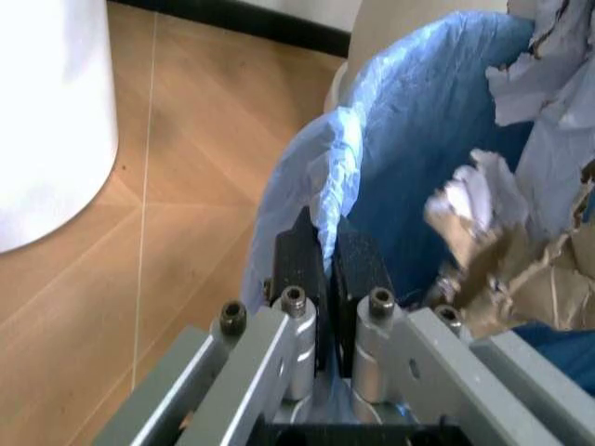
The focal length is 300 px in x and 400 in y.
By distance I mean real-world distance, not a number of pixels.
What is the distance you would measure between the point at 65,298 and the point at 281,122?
0.484m

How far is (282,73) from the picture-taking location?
2.602 ft

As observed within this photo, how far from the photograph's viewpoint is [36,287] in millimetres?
392

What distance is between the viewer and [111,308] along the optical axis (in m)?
0.411

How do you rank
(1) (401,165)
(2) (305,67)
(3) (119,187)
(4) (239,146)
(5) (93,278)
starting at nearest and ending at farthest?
(1) (401,165)
(5) (93,278)
(3) (119,187)
(4) (239,146)
(2) (305,67)

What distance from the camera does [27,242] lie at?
0.406 metres

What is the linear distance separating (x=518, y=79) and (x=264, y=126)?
0.564 metres

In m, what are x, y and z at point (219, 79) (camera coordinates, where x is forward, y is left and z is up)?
(0.699, 0.177, 0.253)

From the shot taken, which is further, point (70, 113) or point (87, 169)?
point (87, 169)

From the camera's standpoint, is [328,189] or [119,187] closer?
[328,189]

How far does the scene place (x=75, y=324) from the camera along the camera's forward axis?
15.28 inches

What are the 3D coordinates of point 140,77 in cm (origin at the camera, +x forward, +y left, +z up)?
(61.7, 32.0, 22.8)

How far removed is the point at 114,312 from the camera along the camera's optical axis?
0.409 metres

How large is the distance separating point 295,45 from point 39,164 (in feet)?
2.230

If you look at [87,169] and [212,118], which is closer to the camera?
[87,169]

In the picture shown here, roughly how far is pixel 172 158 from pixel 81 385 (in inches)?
12.18

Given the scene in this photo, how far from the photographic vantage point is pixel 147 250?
1.520ft

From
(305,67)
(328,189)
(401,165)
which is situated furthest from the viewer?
(305,67)

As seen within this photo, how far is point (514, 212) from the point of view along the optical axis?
0.171 metres

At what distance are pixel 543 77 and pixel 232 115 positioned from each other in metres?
0.584

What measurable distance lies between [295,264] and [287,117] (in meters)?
0.653

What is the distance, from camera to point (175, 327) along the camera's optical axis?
1.402 feet

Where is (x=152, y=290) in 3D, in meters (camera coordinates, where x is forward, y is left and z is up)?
(0.440, 0.210, -0.073)
